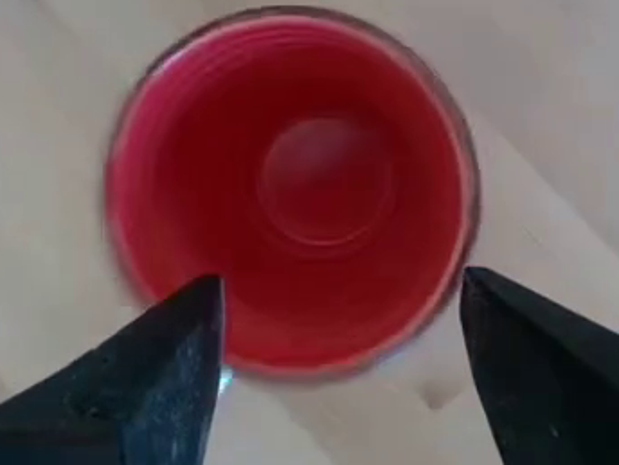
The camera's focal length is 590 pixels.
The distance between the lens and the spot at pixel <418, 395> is 0.252 metres.
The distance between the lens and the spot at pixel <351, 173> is 0.212 metres.
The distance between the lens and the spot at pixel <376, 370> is 0.252 metres.
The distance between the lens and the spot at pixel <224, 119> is 0.176 metres.
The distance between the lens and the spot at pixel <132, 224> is 0.146 metres.
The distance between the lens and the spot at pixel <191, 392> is 0.079 metres.
